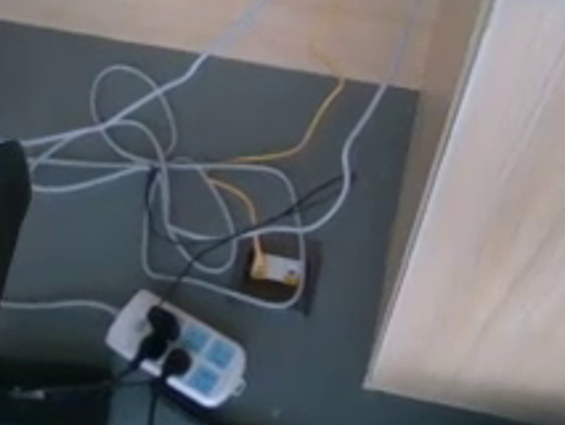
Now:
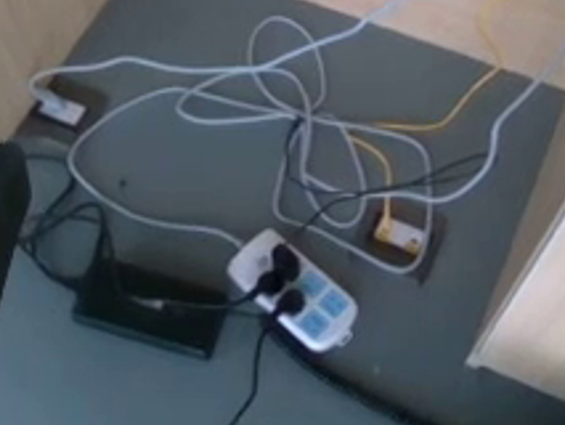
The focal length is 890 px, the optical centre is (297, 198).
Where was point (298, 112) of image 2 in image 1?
[152, 162]
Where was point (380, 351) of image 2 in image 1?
[276, 393]
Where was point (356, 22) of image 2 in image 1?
[196, 58]
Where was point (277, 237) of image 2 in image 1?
[151, 298]
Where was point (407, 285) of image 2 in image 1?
[291, 319]
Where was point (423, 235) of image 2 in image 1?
[299, 265]
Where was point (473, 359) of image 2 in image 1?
[369, 383]
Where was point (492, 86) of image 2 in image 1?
[341, 99]
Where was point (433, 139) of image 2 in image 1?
[293, 165]
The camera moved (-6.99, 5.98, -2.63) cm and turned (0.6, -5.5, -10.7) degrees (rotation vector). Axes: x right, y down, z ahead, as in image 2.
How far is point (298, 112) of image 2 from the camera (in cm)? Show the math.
In image 1: (152, 162)
Lens distortion: small
Corrected for the turn = (152, 162) rotated by (-0.6, 5.5, 10.7) degrees = (246, 154)
Parallax in x = 246 − 298 = -52 px
Pixels from centre = 246 − 297 = -51 px
Depth = (focal length × move right − pixels from centre × move ahead) / parallax = (890 × (-6.99) − (-51) × (-2.63)) / (-52) = (-6221.1 − 134.13) / (-52) = -6355.23 / (-52) = 122.2 cm
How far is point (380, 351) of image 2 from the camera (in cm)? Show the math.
In image 1: (276, 393)
Lens distortion: small
Corrected for the turn = (276, 393) rotated by (-0.6, 5.5, 10.7) degrees = (324, 403)
Parallax in x = 324 − 380 = -56 px
Pixels from centre = 324 − 297 = 27 px
Depth = (focal length × move right − pixels from centre × move ahead) / parallax = (890 × (-6.99) − 27 × (-2.63)) / (-56) = (-6221.1 − (-71.01)) / (-56) = -6150.09 / (-56) = 109.8 cm
